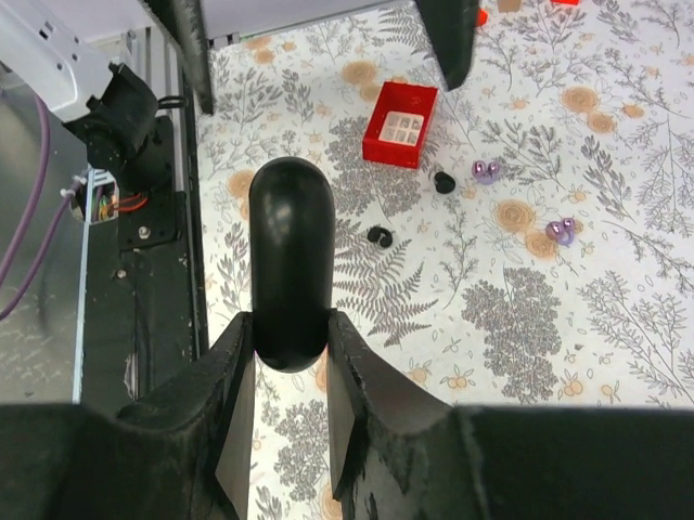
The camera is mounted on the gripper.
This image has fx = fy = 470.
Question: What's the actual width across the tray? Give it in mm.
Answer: 66 mm wide.

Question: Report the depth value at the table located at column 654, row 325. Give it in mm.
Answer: Roughly 416 mm.

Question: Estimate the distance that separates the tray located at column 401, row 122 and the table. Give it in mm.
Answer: Approximately 332 mm.

